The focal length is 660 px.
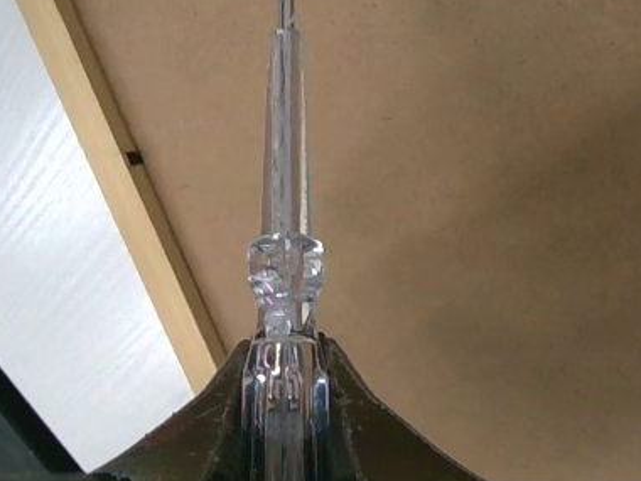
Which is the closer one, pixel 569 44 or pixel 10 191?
pixel 569 44

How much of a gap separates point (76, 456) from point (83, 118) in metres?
0.175

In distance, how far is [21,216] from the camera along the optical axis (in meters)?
0.252

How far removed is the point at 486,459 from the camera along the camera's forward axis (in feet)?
0.606

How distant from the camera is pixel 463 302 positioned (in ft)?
0.560

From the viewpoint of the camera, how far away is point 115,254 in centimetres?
23.2

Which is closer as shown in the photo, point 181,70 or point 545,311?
point 545,311

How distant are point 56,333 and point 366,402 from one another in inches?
7.95

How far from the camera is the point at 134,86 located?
0.635 ft

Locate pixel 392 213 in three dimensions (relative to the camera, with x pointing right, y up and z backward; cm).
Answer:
(1.8, 0.7, -17.1)

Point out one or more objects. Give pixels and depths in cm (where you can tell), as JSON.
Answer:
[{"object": "board", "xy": [577, 188], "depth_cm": 14.7}, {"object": "clear-handled flat screwdriver", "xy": [282, 137]}]

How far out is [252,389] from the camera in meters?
0.106

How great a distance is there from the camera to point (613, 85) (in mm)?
137

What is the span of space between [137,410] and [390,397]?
118 millimetres

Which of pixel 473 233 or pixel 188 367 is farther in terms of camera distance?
pixel 188 367

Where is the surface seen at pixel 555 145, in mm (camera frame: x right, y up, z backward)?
(52, 21, -146)

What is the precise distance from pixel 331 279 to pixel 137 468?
11.5cm

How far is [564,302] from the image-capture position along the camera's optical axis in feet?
0.518
